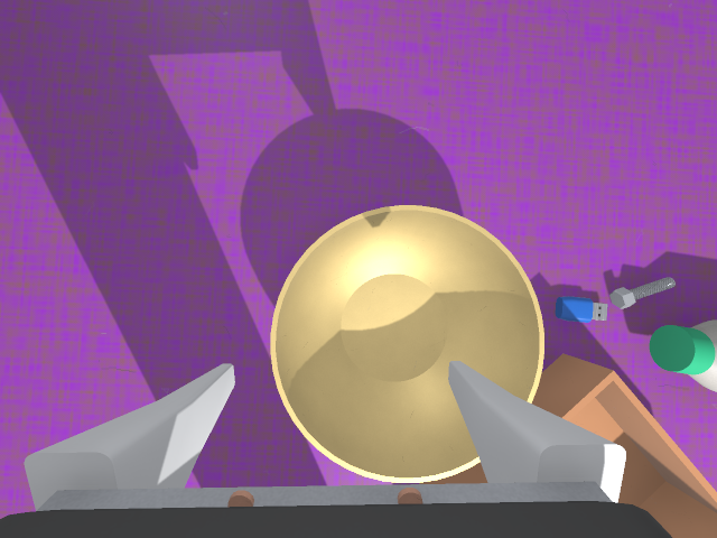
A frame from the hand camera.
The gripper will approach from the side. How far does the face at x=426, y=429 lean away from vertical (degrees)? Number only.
33

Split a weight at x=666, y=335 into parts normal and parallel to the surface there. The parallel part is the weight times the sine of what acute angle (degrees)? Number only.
90

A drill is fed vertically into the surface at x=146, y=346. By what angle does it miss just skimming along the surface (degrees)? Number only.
90

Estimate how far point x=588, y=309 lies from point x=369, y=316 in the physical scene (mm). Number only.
153

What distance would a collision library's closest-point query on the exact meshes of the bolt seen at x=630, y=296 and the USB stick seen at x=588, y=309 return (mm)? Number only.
8

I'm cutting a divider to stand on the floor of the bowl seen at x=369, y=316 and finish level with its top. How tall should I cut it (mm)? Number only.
54

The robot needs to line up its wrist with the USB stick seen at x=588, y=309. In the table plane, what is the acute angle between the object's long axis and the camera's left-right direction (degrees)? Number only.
6

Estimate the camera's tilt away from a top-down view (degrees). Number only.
3

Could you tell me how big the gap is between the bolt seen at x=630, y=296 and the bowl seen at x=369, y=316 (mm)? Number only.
92

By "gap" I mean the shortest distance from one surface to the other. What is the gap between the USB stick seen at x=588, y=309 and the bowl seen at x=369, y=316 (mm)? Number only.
55

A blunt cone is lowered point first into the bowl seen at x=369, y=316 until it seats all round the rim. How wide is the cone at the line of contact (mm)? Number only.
141

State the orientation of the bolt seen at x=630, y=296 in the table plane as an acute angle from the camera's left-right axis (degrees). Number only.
18

